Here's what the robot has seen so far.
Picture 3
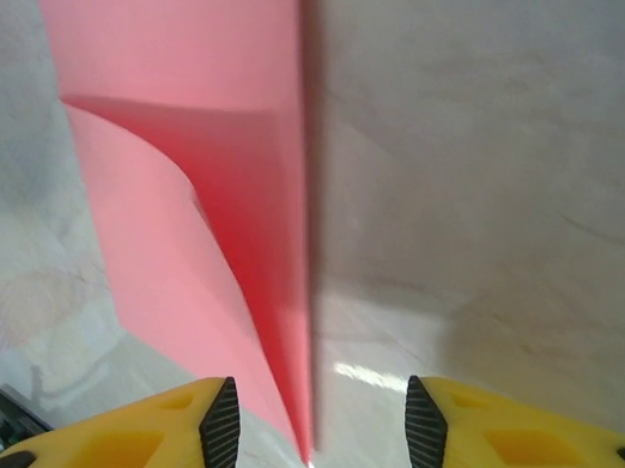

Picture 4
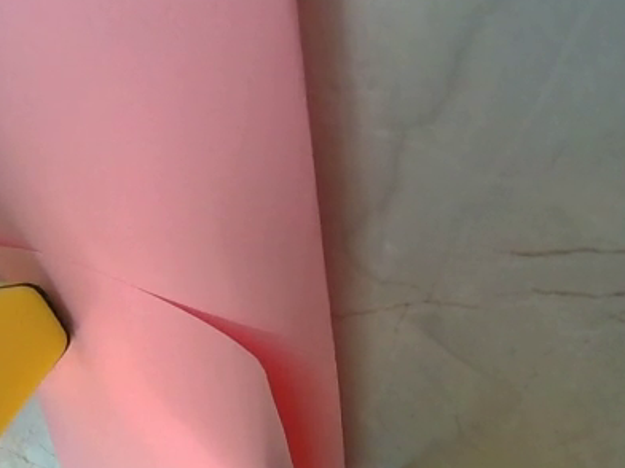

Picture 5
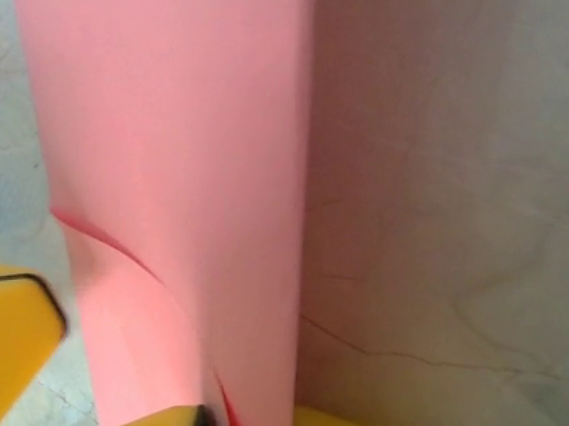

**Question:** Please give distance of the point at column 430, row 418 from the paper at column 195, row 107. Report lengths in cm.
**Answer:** 5.6 centimetres

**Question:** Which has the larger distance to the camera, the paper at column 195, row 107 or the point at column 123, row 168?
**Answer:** The point at column 123, row 168

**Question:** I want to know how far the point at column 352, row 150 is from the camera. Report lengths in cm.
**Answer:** 7.0 centimetres

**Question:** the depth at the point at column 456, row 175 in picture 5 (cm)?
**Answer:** 6.3 centimetres

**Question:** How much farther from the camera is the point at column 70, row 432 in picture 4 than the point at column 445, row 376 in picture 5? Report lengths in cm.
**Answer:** 7.6 centimetres

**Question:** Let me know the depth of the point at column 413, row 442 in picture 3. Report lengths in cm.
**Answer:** 8.7 centimetres

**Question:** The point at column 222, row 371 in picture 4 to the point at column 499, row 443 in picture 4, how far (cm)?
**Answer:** 4.7 centimetres

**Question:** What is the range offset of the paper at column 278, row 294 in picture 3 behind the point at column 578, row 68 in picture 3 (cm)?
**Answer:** 5.9 centimetres

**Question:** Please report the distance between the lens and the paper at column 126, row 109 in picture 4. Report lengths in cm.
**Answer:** 9.0 centimetres

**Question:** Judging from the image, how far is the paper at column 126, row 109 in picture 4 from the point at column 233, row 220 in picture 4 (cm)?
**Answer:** 2.3 centimetres

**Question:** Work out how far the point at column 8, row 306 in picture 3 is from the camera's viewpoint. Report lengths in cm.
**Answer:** 28.0 centimetres

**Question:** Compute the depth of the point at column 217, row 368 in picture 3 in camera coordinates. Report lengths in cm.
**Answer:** 15.6 centimetres

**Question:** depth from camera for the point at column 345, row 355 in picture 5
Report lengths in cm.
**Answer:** 8.3 centimetres

